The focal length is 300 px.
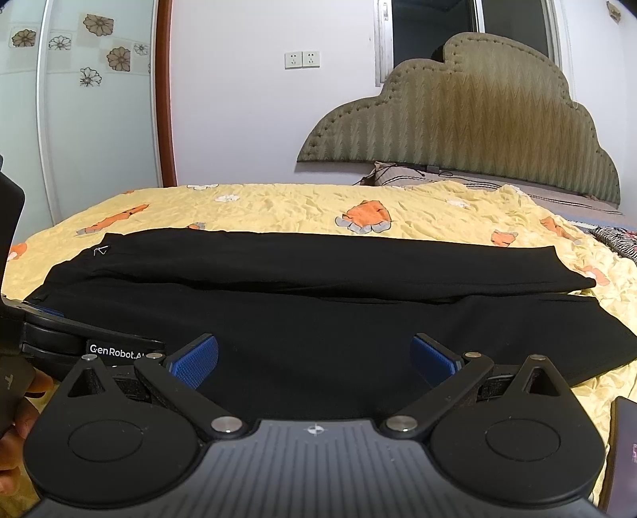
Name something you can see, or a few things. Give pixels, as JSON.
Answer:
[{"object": "dark phone-like slab", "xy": [625, 446]}]

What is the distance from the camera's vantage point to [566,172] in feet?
4.034

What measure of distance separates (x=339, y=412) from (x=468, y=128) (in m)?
1.510

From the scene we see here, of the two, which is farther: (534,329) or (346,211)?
(346,211)

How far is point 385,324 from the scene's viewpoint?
0.263 m

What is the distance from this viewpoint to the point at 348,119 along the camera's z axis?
1316 mm

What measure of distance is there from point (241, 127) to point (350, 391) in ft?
4.926

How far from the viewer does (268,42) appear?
1.180m

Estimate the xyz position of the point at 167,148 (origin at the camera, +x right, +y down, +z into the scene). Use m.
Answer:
(-0.824, -0.655, 1.388)

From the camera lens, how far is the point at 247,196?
69.9cm

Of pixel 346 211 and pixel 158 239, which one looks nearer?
pixel 158 239

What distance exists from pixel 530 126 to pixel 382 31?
93.0 centimetres

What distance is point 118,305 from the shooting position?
27.2 cm

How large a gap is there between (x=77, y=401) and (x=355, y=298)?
275 mm

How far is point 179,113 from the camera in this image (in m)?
1.346

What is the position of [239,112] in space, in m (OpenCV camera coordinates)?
(-0.405, -0.797, 1.352)

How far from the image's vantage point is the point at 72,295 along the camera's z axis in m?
0.280

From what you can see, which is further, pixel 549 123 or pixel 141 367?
pixel 549 123
